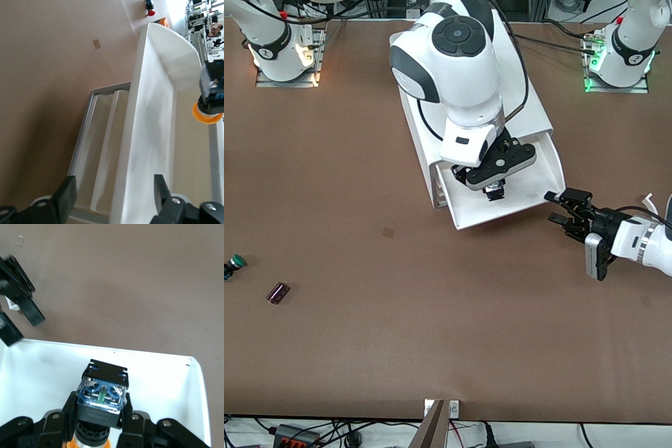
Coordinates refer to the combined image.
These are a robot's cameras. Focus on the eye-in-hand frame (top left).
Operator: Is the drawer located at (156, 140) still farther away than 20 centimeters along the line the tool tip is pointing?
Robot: Nope
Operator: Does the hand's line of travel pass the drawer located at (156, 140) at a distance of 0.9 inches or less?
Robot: Nope
